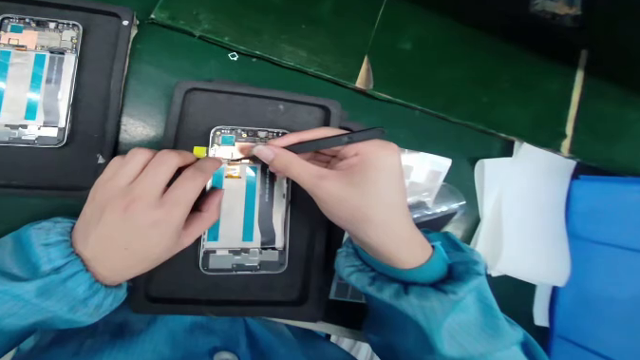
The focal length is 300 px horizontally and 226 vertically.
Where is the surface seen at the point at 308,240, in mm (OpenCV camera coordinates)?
(-14, 70, 306)

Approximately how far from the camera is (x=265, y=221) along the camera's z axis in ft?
0.929

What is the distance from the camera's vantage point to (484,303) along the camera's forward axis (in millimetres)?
291

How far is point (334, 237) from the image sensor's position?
1.034 feet

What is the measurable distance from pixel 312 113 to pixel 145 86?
174 mm

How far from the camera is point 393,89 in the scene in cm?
38.7

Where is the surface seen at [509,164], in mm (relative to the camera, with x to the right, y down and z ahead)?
(217, -34, 480)

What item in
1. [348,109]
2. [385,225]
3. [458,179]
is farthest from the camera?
[458,179]

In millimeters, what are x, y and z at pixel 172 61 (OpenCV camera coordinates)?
(-143, -159, 263)

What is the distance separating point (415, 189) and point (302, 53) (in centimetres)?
24.5

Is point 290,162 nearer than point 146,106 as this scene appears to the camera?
Yes

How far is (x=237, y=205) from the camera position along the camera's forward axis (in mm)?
267

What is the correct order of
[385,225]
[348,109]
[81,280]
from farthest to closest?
1. [348,109]
2. [385,225]
3. [81,280]

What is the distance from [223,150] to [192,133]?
34 millimetres

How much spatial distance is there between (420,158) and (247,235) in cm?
23.8

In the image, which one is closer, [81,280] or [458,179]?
[81,280]

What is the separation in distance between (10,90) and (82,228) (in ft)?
0.602

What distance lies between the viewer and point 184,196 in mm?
190

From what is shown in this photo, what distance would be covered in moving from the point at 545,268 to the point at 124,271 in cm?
51.5

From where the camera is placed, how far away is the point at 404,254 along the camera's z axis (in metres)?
0.246

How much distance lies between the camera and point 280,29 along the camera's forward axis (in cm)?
30.1

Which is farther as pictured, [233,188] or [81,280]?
[233,188]

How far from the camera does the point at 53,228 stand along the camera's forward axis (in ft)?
0.595
